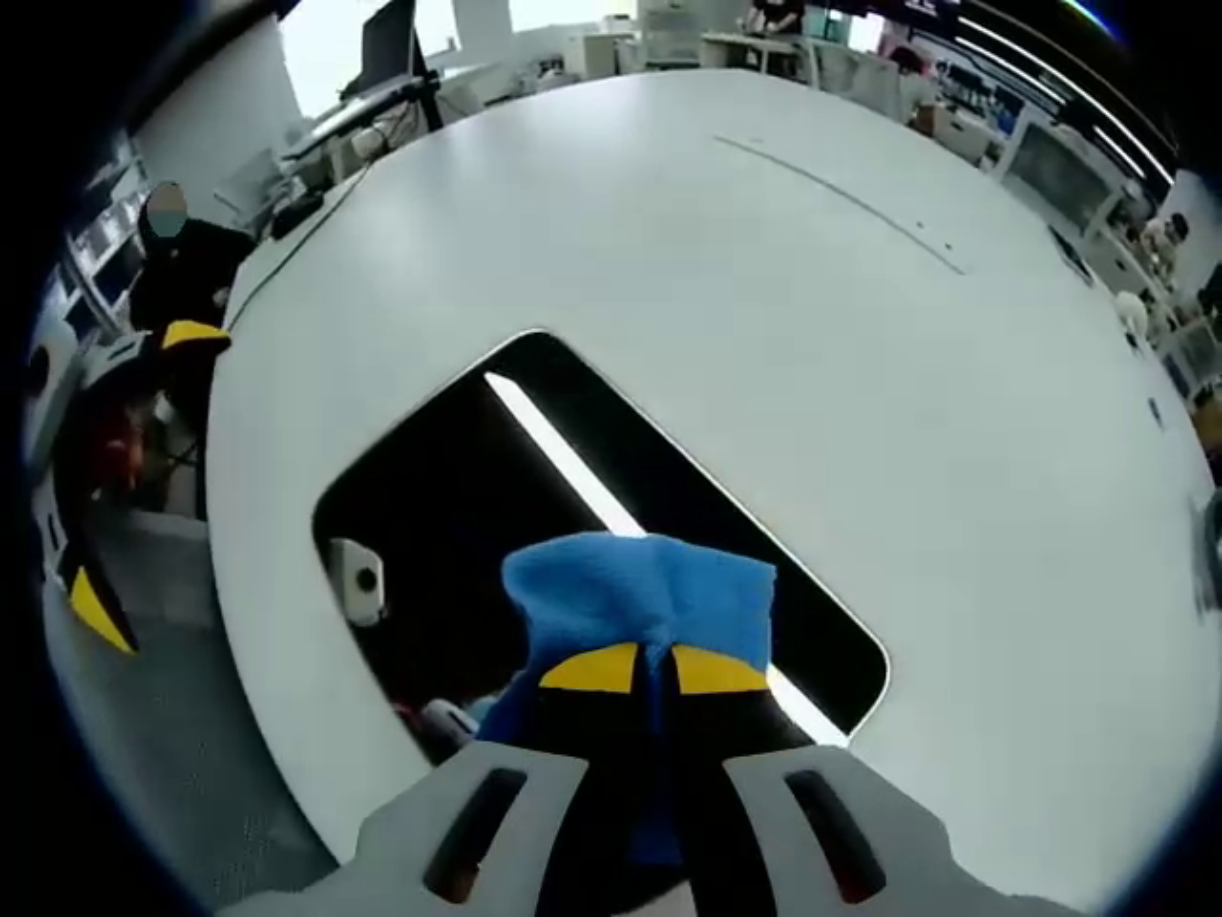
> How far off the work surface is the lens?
The camera is at 15.0 centimetres.
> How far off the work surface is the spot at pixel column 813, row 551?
It's 0.0 centimetres up.
